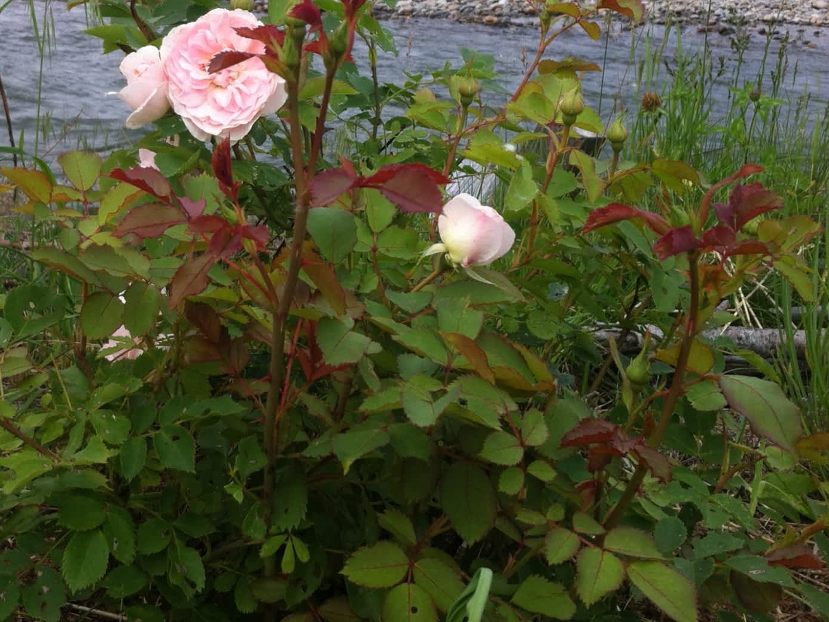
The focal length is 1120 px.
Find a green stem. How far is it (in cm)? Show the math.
Position in the image: (671, 394)
Edge pixels: (607, 529), (698, 254)
Apparent span = sqrt((698 - 607)^2 + (529 - 254)^2) = 290 px
Actual span ≈ 19.8 cm
Depth = focal length * actual span / apparent span = 1120 * 19.8 / 290 = 76.5 cm
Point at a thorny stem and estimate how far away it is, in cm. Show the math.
Position in the image: (293, 272)
Edge pixels: (267, 569), (326, 66)
Apparent span = sqrt((326 - 267)^2 + (569 - 66)^2) = 506 px
Actual span ≈ 32.4 cm
Depth = focal length * actual span / apparent span = 1120 * 32.4 / 506 = 71.7 cm
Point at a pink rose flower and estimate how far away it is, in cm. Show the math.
Position in the image: (222, 88)
Edge pixels: (194, 21), (244, 135)
Apparent span = sqrt((244 - 194)^2 + (135 - 21)^2) = 124 px
Actual span ≈ 9.2 cm
Depth = focal length * actual span / apparent span = 1120 * 9.2 / 124 = 83.1 cm
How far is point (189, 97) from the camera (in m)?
0.826
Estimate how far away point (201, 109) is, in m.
0.822
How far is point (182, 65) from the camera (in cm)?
83.6
